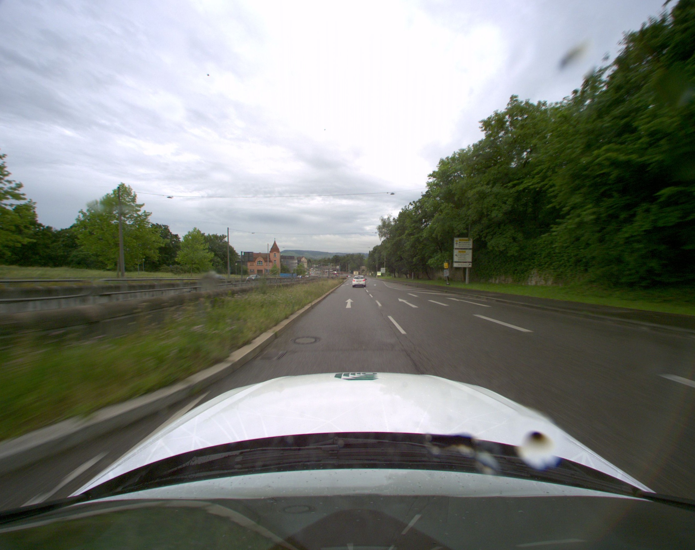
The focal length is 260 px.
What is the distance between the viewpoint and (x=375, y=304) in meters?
12.9

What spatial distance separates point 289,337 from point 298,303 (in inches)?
184

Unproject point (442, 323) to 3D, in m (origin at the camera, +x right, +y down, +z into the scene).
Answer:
(2.75, 1.50, 7.95)

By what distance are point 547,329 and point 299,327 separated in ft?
22.1

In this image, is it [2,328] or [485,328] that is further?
[485,328]

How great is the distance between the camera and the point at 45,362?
2.71 metres

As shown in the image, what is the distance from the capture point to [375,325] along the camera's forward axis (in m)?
7.77

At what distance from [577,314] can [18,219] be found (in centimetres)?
3950

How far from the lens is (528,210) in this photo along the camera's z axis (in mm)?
32310

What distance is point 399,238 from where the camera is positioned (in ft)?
188

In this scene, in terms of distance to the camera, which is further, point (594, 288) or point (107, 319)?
point (594, 288)

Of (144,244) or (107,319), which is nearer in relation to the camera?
(107,319)

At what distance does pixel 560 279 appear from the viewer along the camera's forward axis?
19270 millimetres

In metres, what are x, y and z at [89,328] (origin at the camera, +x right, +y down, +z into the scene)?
(-4.10, 0.85, 4.06)

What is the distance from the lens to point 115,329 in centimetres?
451

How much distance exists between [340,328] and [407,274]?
58.3 meters

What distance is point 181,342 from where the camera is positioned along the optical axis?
4.21 m

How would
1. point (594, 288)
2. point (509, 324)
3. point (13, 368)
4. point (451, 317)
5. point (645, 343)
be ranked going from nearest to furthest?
point (13, 368) < point (645, 343) < point (509, 324) < point (451, 317) < point (594, 288)

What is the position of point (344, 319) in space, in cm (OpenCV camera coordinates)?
(-26, 153, 883)

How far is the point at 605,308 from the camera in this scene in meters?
9.80

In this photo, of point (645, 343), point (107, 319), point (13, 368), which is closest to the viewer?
point (13, 368)

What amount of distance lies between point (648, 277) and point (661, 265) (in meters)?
0.96

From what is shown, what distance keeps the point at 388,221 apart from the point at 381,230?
3461 millimetres
